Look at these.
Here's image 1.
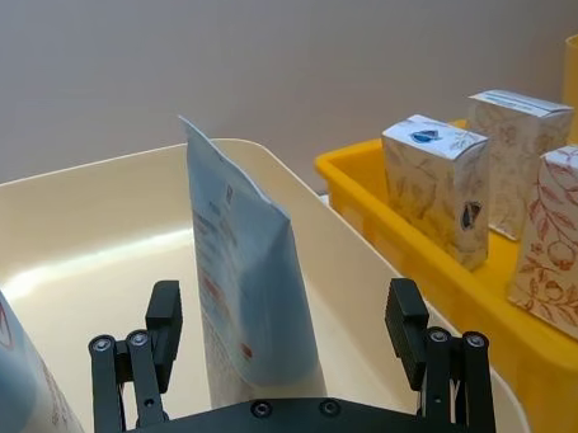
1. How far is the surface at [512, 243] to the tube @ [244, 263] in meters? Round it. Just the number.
0.30
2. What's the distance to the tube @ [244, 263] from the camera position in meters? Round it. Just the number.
0.14
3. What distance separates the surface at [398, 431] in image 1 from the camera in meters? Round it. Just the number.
0.12
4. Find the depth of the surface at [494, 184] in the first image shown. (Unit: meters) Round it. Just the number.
0.38
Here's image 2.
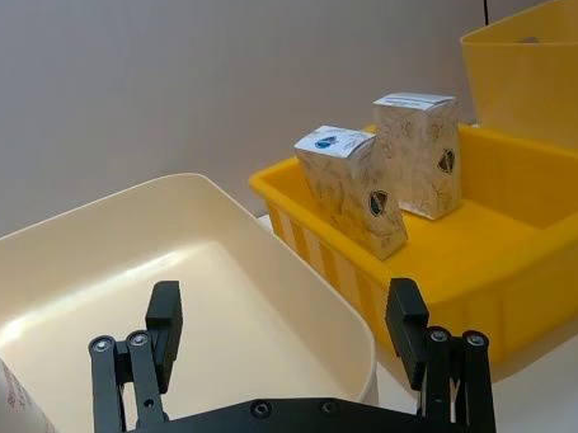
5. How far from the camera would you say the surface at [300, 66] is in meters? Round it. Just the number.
0.49
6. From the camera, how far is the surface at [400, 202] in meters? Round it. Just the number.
0.45
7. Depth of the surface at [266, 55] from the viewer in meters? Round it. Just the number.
0.47
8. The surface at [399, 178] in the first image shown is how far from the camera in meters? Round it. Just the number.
0.34
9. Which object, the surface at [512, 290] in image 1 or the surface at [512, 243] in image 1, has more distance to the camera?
surface at [512, 243] in image 1
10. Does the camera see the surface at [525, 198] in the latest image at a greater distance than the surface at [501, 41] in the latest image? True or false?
false
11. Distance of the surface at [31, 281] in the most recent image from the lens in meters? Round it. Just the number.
0.44
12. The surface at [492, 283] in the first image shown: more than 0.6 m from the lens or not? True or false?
false
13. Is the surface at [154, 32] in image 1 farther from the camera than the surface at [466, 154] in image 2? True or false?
false
